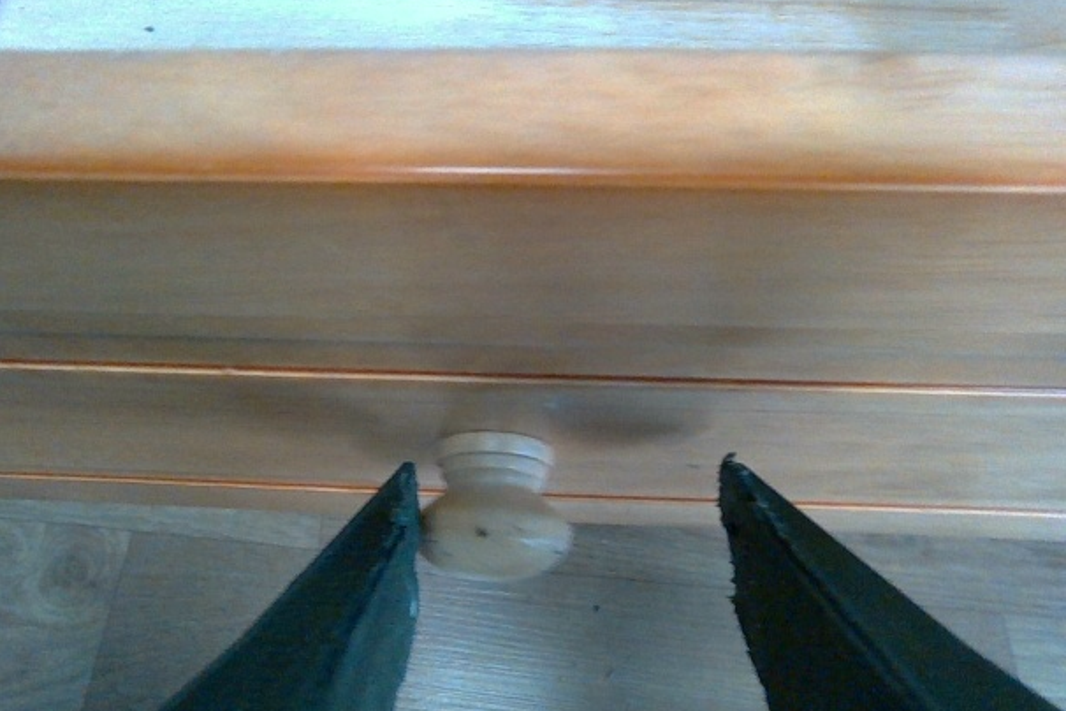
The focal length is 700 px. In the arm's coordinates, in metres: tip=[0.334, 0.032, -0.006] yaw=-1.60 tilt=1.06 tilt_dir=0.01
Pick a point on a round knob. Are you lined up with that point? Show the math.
Round knob: at (495, 504)
Spot straight below the gripper: (559, 482)
Offset right in the image ≈ -0.009 m
Offset up in the image ≈ -0.004 m
Image right, in the arm's axes = (cos(yaw), sin(yaw)) = (cos(-1.60), sin(-1.60)) = (-0.029, -1.000)
Image up, in the arm's axes = (-sin(yaw), cos(yaw)) = (1.000, -0.029)
Move = offset right × image right + offset up × image up = -0.009 × (-0.029, -1.000) + (-0.004) × (1.000, -0.029) = (-0.004, 0.009) m
Target = tip + move = (0.334, 0.032) + (-0.004, 0.009) = (0.330, 0.041) m
Distance to move = √((-0.004)² + 0.009²) = 0.010 m
Lined up (within 0.02 m)? 0.010 < 0.02, so yes
